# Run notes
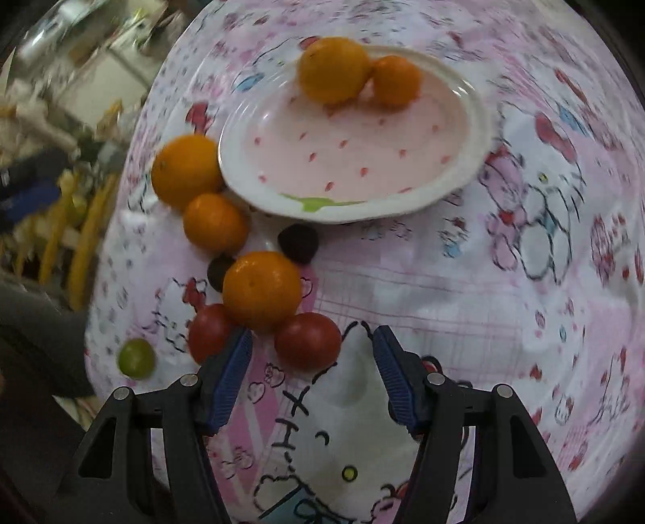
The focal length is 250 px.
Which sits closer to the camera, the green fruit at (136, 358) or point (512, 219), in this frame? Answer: point (512, 219)
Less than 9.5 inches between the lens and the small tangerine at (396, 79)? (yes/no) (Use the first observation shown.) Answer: Yes.
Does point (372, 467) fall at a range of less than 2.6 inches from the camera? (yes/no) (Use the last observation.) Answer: No.
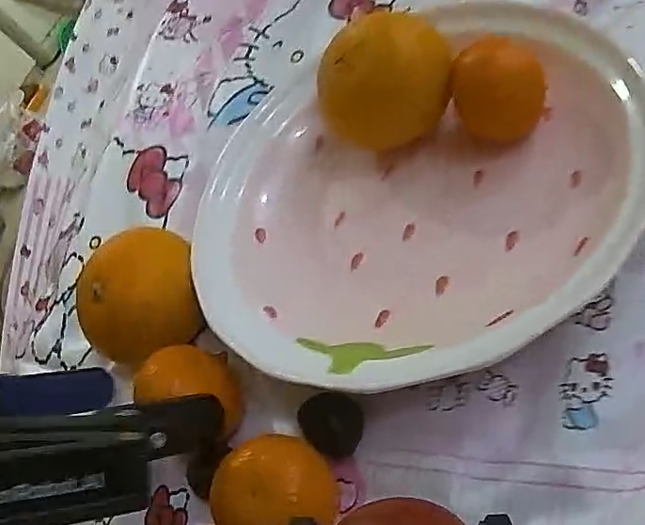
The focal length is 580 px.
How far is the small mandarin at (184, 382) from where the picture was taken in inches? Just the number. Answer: 8.1
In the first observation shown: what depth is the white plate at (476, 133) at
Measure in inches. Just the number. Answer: 4.4
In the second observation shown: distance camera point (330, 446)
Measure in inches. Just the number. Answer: 7.5
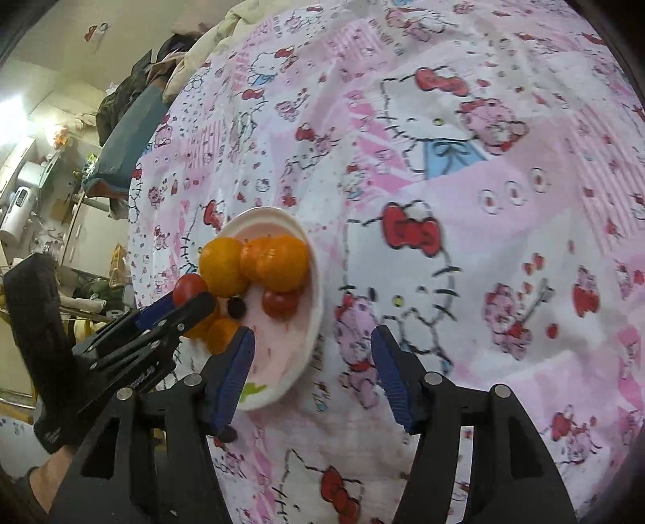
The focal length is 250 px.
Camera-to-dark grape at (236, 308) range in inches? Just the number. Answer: 9.7
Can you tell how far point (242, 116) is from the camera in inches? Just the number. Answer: 12.1
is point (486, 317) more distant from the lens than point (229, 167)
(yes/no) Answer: No.
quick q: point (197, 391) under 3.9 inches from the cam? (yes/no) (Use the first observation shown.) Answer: Yes.
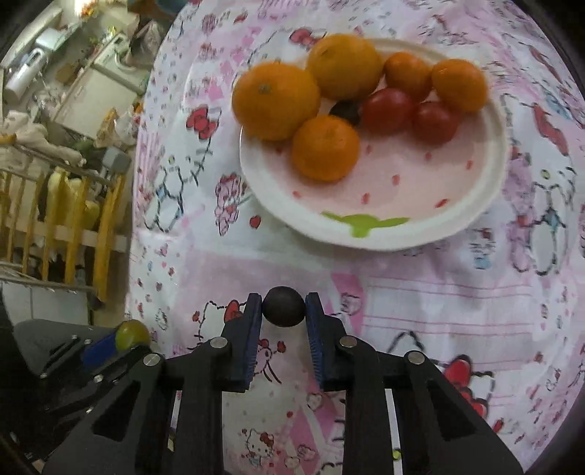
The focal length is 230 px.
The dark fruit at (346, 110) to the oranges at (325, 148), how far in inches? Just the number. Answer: 1.8
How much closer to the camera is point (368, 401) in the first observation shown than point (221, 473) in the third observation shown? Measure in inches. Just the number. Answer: 3.9
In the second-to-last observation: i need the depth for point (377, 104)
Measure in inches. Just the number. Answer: 8.0
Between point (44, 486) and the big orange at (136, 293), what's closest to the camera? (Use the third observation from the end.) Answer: point (44, 486)
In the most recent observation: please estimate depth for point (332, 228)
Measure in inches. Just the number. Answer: 4.8
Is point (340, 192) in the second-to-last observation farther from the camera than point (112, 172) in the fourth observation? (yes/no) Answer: No.
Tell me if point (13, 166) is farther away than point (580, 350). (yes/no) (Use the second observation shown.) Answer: Yes.
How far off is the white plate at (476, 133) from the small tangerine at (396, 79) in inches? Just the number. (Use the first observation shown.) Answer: 2.7
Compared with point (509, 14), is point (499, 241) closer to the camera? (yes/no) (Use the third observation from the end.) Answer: Yes.
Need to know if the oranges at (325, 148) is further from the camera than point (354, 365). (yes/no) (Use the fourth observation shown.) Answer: Yes.
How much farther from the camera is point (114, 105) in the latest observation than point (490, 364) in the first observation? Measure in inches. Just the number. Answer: 55.1
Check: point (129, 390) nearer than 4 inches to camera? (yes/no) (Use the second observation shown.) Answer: No.
